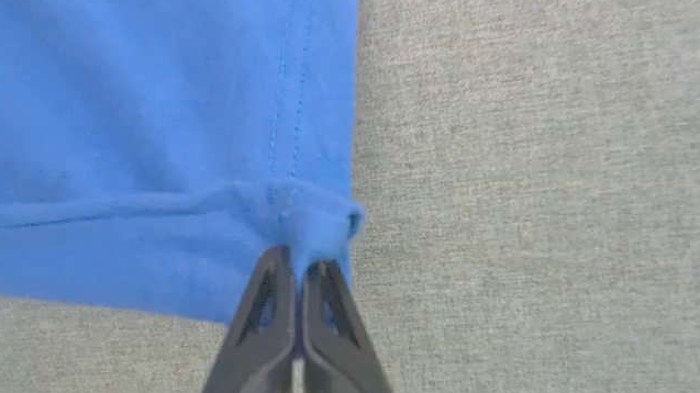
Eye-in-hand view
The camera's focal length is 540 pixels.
distance camera the spot at [145, 63]

I'd estimate 5.9 inches.

The spot at [164, 100] — depth?

It's about 5.8 inches away.

What's the depth to the spot at [556, 223]?

Somewhere near 5.8 inches.

What's the depth to the spot at [506, 179]?

It's 5.9 inches away.

Please report the distance between the lens and the spot at [466, 375].

The depth is 5.8 inches.

